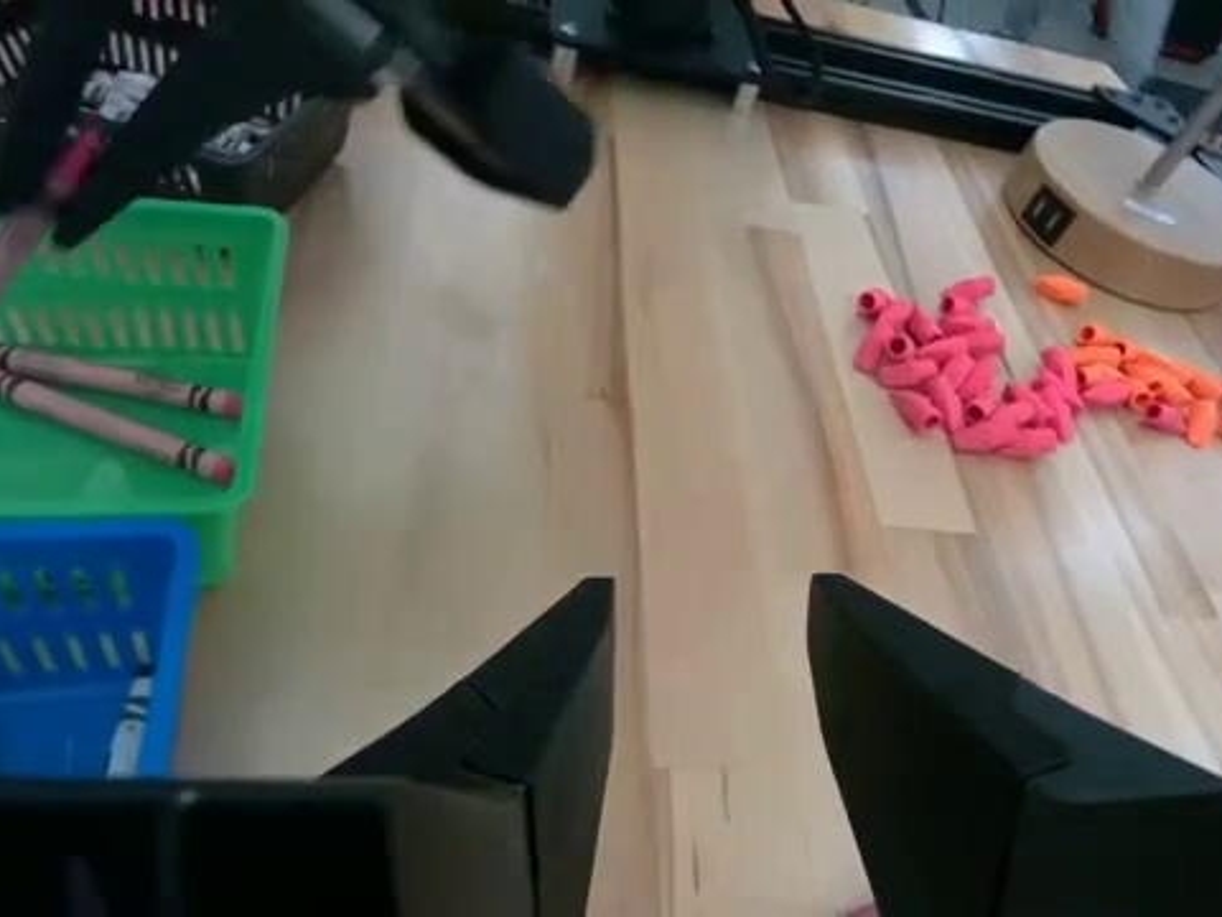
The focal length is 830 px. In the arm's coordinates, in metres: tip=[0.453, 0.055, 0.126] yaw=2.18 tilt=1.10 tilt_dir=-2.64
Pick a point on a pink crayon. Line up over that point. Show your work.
Pink crayon: at (19, 255)
Going straight down, the gripper lands at: (570, 881)
Error right in the image: about -0.142 m
Error up in the image: about 0.092 m
Image right, in the arm's axes = (cos(yaw), sin(yaw)) = (cos(2.18), sin(2.18)) = (-0.572, 0.820)
Image up, in the arm's axes = (-sin(yaw), cos(yaw)) = (-0.820, -0.572)
Move = error right * image right + error up * image up = -0.142 * (-0.572, 0.820) + 0.092 * (-0.820, -0.572) = (0.006, -0.169) m
Target = tip + move = (0.453, 0.055) + (0.006, -0.169) = (0.459, -0.114) m
Distance to move = sqrt(0.006^2 + (-0.169)^2) = 0.169 m
Lined up already (within 0.02 m)? 0.169 >= 0.02, so no
